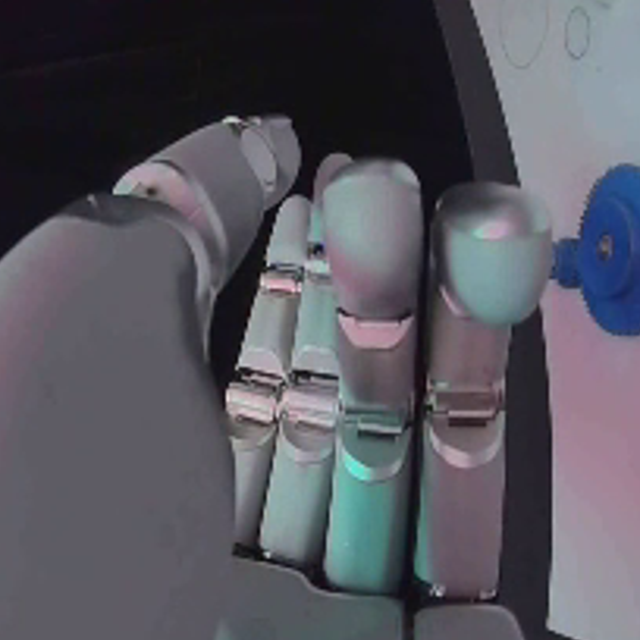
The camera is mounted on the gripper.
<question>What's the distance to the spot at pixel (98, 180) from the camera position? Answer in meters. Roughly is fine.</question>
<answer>0.68 meters</answer>
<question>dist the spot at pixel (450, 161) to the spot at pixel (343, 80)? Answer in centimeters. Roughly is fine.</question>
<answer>23 centimeters</answer>
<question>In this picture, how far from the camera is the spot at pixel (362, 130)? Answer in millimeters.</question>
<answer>744 millimeters</answer>
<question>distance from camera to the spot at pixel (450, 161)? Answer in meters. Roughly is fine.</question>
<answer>0.75 meters</answer>
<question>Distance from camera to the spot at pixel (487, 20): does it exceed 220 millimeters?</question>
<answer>yes</answer>
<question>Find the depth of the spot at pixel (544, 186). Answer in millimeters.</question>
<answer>260 millimeters</answer>
